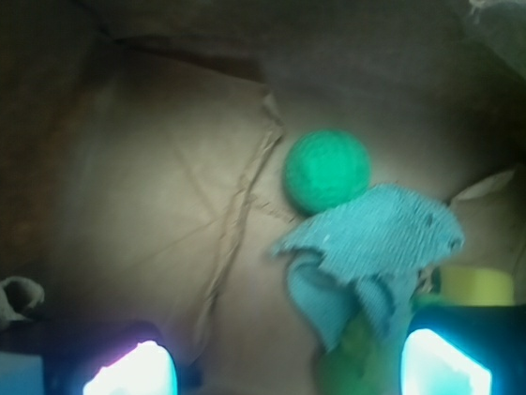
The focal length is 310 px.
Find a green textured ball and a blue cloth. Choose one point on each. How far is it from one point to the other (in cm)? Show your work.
Green textured ball: at (328, 166), depth: about 13.6 cm
Blue cloth: at (364, 250), depth: about 13.2 cm
Difference in the image plane: about 4.0 cm
Depth difference = 13.6 - 13.2 = 0.4 cm
Straight-line distance = sqrt(difference in the image plane^2 + depth difference^2) = sqrt(4.0^2 + 0.4^2) = 4.0 cm
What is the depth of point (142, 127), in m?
0.167
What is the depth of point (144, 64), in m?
0.165
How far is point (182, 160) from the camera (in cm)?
16.6
